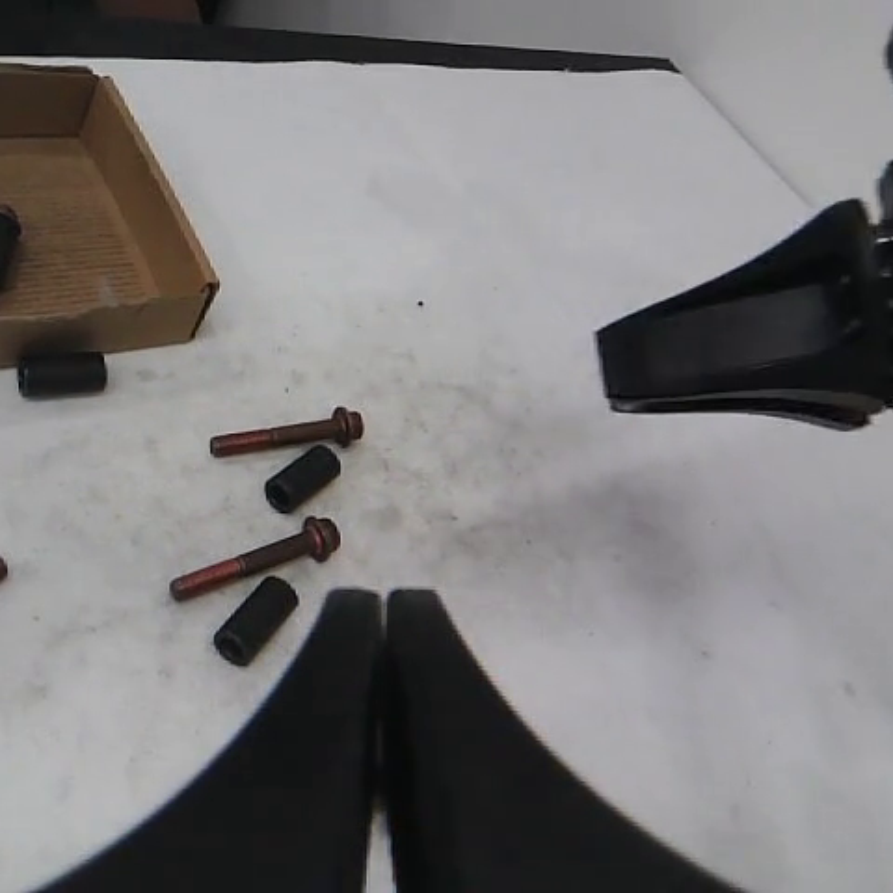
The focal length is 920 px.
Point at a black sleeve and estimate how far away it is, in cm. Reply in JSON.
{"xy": [257, 620], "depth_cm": 35.4}
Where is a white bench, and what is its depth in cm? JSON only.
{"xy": [577, 560], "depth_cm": 45.7}
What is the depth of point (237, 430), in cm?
42.6
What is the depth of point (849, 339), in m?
0.24
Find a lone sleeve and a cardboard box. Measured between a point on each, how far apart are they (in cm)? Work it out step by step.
Lone sleeve: pixel (64, 378), depth ≈ 39.2 cm
Cardboard box: pixel (28, 335), depth ≈ 38.4 cm
Difference across the image ≈ 2.1 cm
Depth difference = 39.2 - 38.4 = 0.8 cm
Distance = sqrt(difference across the image^2 + depth difference^2) = sqrt(2.1^2 + 0.8^2) = 2.2 cm
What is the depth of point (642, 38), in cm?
91.0
